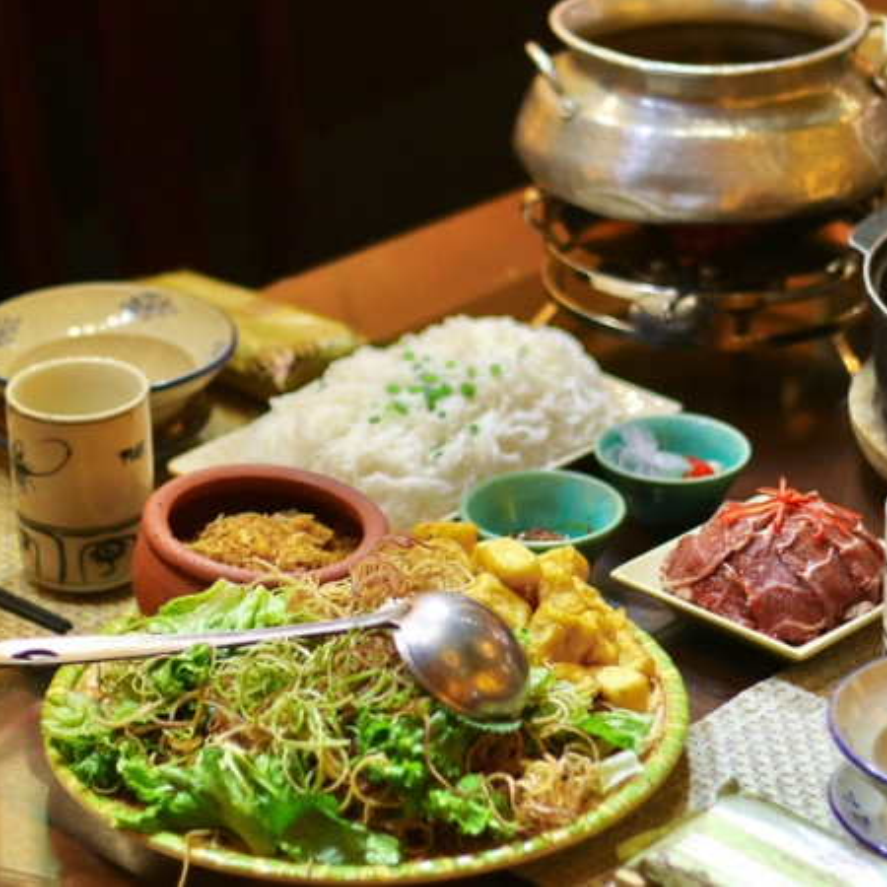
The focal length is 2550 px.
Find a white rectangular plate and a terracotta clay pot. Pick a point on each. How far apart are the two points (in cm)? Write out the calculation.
White rectangular plate: at (239, 438), depth ~ 135.4 cm
Terracotta clay pot: at (239, 497), depth ~ 123.5 cm
Gap in the image plane ~ 3.4 cm
Depth gap = 135.4 - 123.5 = 11.9 cm
Straight-line distance = sqrt(gap in the image plane**2 + depth gap**2) = sqrt(3.4**2 + 11.9**2) = 12.4 cm
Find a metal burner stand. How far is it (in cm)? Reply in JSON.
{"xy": [700, 284], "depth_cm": 145.3}
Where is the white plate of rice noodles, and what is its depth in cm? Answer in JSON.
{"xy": [436, 414], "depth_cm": 132.9}
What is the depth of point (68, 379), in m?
1.292
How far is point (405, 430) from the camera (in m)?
1.318
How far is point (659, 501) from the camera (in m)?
1.297
